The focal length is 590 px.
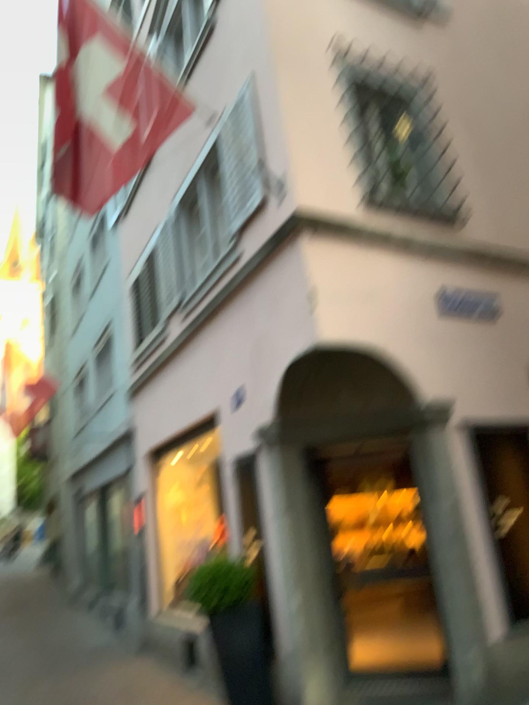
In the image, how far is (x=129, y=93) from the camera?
4477mm

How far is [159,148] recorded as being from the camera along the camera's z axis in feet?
14.3

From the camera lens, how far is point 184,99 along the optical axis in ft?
15.8

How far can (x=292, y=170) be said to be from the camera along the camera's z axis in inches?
184

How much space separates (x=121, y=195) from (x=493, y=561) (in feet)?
12.6

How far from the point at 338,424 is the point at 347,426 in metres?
0.07

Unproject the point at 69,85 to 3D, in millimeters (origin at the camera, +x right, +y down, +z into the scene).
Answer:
(-1381, -1845, 4203)

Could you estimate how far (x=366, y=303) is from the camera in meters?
4.59

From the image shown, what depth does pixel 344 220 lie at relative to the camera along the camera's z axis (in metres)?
4.74

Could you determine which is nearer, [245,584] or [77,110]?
[77,110]

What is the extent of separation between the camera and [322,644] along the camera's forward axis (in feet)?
15.0

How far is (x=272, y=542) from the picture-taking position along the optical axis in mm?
4609

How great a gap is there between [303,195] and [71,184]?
1.74 metres

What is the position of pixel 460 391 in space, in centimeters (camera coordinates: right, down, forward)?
(159, 37, 477)

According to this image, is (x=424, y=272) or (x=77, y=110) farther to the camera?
(x=424, y=272)

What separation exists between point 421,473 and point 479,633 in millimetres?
1181

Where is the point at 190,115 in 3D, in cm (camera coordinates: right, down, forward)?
(-58, -182, 470)

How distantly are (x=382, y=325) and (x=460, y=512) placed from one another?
1512 mm

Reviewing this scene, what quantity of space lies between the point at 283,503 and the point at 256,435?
1.97 ft

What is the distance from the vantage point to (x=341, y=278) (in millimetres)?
4555
